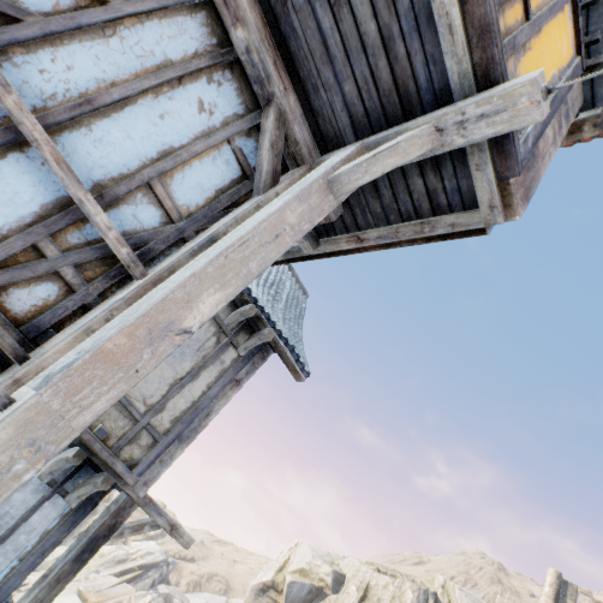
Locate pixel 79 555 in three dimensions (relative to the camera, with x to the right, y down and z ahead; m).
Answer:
(-2.98, 3.42, 4.85)

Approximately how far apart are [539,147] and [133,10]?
11.2ft

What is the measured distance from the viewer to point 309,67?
335 cm

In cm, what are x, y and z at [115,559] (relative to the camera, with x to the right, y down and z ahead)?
(-1830, 2541, 3557)

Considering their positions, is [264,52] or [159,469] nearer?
[264,52]

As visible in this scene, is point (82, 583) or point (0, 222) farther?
point (82, 583)

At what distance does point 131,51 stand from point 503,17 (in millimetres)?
2628

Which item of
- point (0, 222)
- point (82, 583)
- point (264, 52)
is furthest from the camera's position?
point (82, 583)

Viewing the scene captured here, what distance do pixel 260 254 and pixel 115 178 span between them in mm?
1250

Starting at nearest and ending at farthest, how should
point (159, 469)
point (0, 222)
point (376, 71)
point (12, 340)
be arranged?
point (12, 340)
point (0, 222)
point (376, 71)
point (159, 469)

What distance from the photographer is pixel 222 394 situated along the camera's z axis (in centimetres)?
597

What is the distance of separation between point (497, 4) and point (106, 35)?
2.61 meters

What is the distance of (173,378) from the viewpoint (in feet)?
17.8

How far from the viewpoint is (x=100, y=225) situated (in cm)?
240

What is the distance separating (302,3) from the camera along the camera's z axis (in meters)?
3.09

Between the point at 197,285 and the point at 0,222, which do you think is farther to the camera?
the point at 0,222

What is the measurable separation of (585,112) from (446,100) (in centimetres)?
340

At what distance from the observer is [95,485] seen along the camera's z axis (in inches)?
189

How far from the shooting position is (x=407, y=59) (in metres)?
2.90

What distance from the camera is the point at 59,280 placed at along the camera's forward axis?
8.05 ft

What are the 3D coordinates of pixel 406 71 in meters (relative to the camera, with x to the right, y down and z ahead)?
(0.76, -1.66, 2.95)

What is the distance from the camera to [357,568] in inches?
1277

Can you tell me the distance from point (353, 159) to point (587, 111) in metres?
3.90
